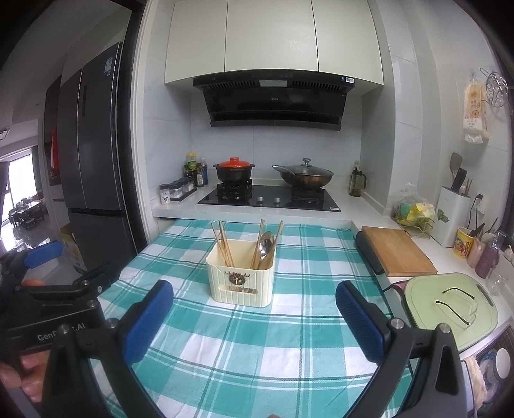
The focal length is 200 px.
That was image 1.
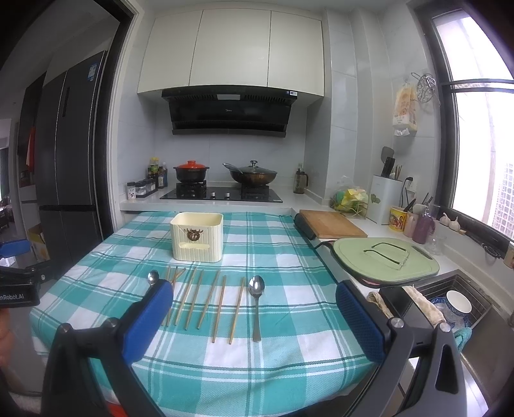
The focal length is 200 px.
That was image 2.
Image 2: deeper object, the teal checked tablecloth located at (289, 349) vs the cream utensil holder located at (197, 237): the cream utensil holder
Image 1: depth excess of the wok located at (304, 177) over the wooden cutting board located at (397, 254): 44.2 cm
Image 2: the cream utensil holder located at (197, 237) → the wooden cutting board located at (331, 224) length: 52.6 cm
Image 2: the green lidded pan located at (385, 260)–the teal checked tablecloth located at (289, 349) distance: 39.3 cm
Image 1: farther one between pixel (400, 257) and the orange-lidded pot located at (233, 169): the orange-lidded pot located at (233, 169)
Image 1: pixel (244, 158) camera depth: 135.2 cm
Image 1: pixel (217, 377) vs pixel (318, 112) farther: pixel (318, 112)
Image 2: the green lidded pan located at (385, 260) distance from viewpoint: 48.5 cm
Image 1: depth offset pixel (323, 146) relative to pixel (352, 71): 53.2 cm
